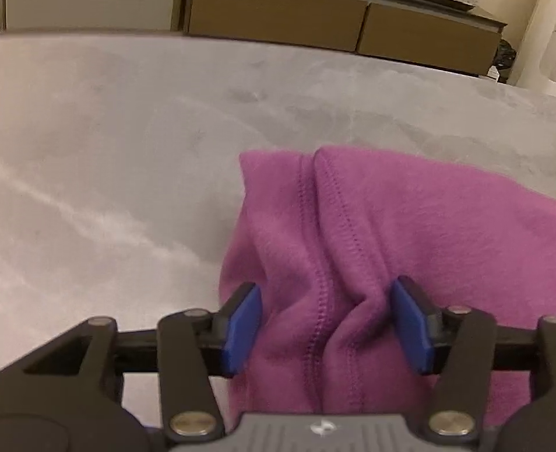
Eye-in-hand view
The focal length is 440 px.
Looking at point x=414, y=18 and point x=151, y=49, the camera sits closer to point x=151, y=49.
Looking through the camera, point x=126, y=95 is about 38 cm away.
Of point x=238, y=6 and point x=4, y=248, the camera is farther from point x=238, y=6.
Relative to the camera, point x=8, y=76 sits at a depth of 37 cm.
